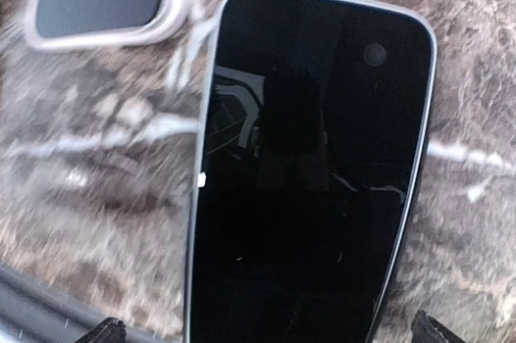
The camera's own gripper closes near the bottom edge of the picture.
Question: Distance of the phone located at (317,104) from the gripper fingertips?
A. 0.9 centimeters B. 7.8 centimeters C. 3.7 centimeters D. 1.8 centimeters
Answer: B

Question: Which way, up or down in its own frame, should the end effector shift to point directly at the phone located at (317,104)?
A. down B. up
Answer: B

